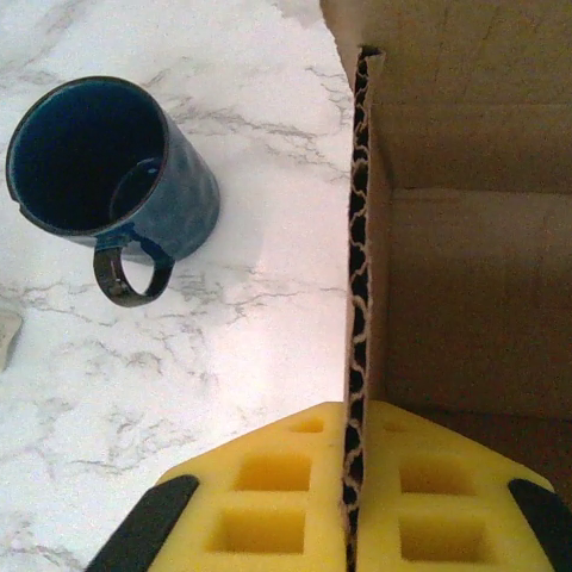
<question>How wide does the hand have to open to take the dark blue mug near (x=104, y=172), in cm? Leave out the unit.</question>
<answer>7.9</answer>
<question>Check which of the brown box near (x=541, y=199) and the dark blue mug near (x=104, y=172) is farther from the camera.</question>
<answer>dark blue mug</answer>
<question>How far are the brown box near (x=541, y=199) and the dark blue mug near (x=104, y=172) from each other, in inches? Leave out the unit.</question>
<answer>10.6</answer>
